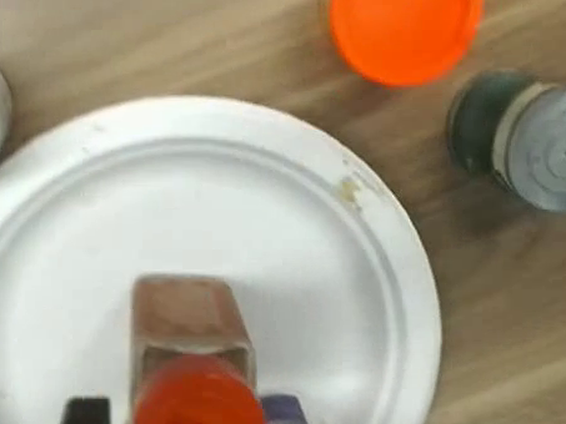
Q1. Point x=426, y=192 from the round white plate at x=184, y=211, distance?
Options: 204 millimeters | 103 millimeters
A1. 103 millimeters

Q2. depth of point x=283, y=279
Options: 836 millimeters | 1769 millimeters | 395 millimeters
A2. 395 millimeters

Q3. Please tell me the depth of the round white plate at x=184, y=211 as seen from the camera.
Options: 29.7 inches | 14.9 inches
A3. 14.9 inches

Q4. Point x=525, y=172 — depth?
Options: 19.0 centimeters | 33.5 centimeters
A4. 33.5 centimeters

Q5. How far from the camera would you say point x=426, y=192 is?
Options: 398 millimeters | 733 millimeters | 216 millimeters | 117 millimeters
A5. 398 millimeters

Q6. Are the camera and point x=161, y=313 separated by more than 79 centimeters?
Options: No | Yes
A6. No

